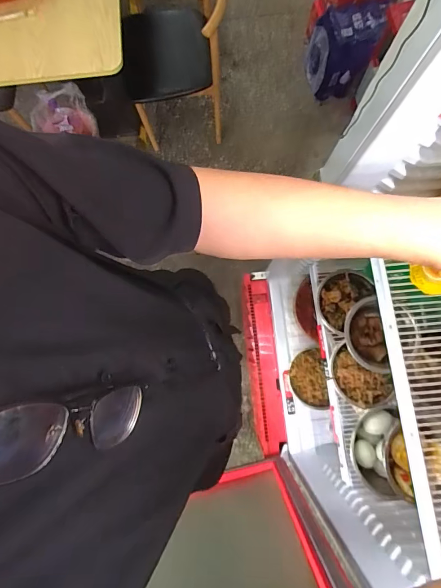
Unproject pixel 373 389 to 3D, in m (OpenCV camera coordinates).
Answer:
(0.321, 0.196, 0.795)

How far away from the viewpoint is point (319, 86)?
1494 mm

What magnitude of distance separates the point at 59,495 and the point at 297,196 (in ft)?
0.89

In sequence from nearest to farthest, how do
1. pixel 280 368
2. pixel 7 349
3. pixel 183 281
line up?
1. pixel 7 349
2. pixel 183 281
3. pixel 280 368

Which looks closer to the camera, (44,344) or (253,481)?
(44,344)

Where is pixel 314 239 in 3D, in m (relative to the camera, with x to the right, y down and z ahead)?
(0.080, -0.048, 0.306)

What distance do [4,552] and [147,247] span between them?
22.2cm

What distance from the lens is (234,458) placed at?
4.558ft

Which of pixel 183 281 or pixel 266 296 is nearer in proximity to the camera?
pixel 183 281

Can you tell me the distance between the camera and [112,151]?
29.6cm

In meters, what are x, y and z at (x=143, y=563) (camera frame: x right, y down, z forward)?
(-0.056, 0.189, 0.281)

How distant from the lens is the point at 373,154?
385 millimetres

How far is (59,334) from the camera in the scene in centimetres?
27.3

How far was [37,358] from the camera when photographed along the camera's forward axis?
251 millimetres

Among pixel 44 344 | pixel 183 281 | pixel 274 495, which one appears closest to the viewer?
pixel 44 344

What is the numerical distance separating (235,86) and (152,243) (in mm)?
1558

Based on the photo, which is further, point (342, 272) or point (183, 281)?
point (342, 272)

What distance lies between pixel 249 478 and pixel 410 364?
1.775 feet

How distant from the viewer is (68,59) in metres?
0.88

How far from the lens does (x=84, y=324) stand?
29.6 cm

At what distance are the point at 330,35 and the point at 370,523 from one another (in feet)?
5.13

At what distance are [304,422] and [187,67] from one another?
1425 mm

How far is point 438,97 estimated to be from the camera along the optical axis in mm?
297
